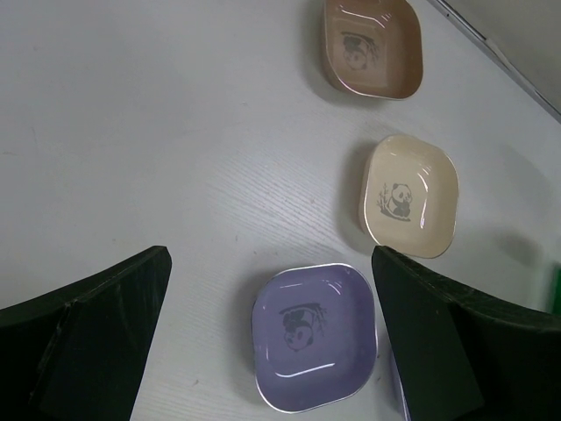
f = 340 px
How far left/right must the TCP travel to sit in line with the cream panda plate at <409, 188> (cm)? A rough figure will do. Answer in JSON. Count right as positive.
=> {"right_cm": 18}
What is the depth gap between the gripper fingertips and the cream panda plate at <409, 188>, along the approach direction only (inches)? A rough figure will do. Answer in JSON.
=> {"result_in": 9}
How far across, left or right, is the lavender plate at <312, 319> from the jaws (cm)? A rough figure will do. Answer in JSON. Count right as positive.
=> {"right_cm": 4}
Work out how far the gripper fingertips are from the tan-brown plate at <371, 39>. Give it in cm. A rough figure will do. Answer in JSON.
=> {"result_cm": 40}
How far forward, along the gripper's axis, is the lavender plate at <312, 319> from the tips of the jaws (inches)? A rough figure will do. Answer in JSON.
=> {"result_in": 3}
